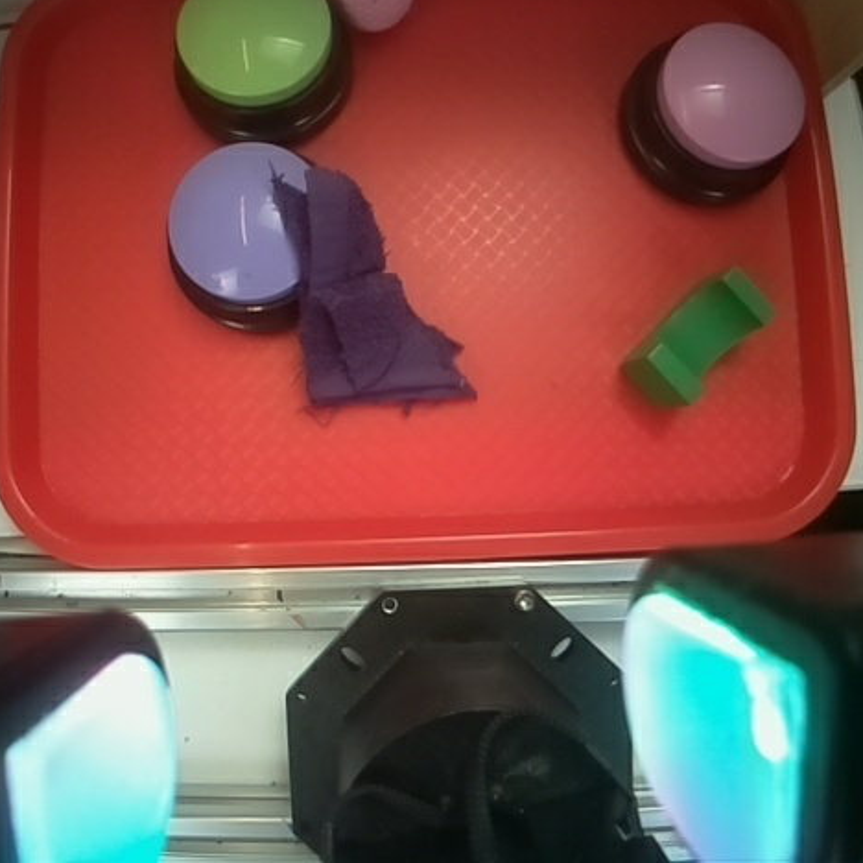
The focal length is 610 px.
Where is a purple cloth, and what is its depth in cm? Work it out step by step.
Position in the image: (364, 310)
Opposite edges: (356, 185), (392, 403)
Span in the image = √((392 - 356)² + (403 - 185)²) = 221 px
Real span ≈ 9.6 cm
Depth = focal length · real span / span in the image = 610 · 9.6 / 221 = 26.5 cm
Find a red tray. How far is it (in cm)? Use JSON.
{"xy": [581, 476], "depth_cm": 28.8}
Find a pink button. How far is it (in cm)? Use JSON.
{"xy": [721, 104], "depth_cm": 26.0}
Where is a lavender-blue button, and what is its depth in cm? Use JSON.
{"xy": [238, 227], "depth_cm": 25.3}
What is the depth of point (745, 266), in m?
0.294
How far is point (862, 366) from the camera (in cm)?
29.6
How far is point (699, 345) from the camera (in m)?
0.276
